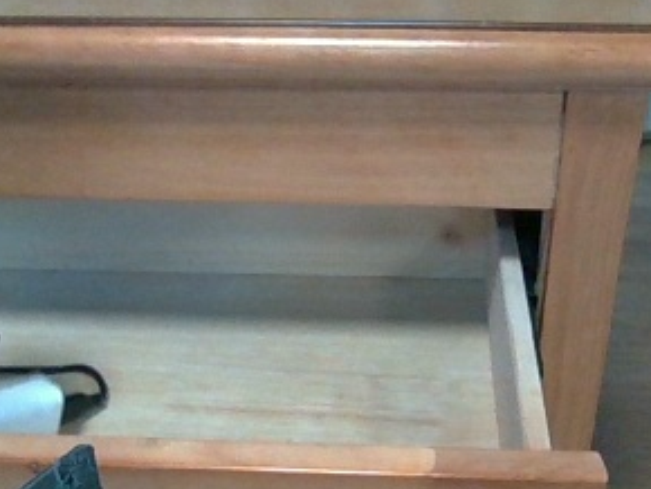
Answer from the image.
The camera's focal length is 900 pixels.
How far from the drawer at 335,481 is the spot at pixel 526,88? Report lengths in centimetres.

20.1

How far from the spot at pixel 10,337 is the spot at pixel 443,472? Report lengths in centimetres.

34.3

How far from the spot at pixel 649,342 is the spot at pixel 512,416? Report lengths in centimetres.

66.8

